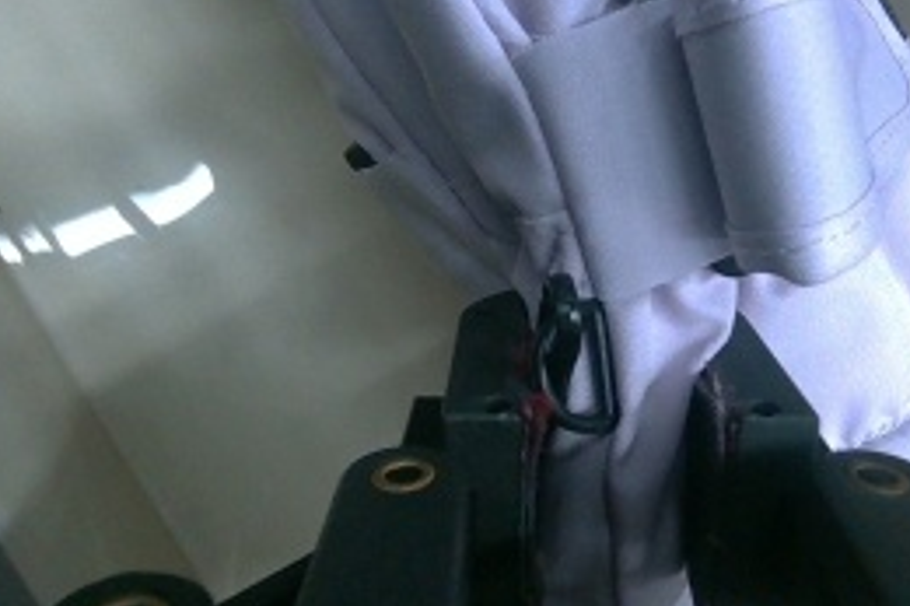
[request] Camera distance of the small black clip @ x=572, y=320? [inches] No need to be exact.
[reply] It's roughly 3 in from the lens.
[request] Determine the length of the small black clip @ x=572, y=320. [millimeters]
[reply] It's 18 mm long.
